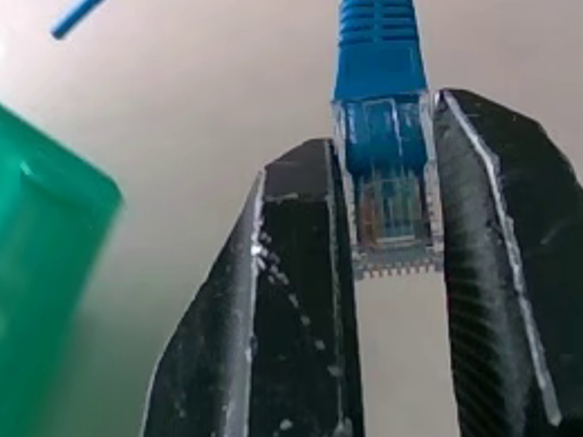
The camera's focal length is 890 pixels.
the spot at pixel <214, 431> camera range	2.5 inches
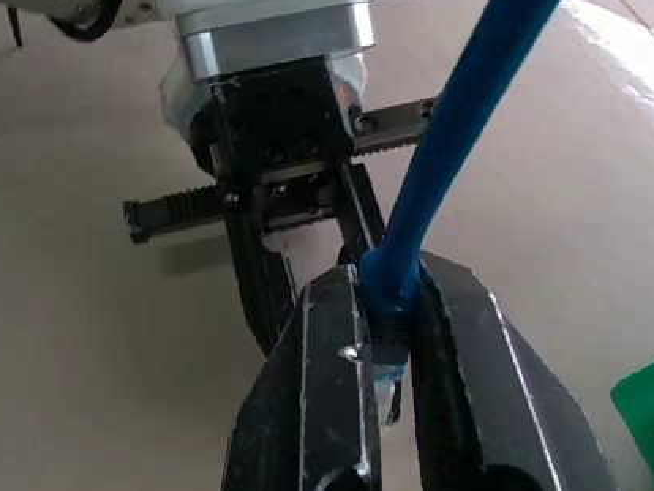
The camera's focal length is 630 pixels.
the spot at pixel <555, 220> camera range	9.5 inches
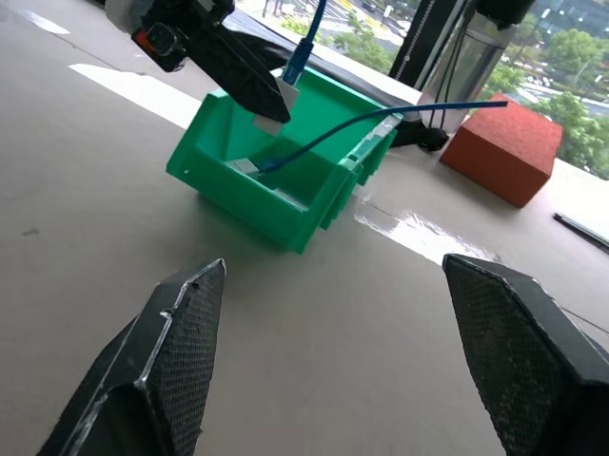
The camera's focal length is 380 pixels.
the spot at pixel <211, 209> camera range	12.1 inches
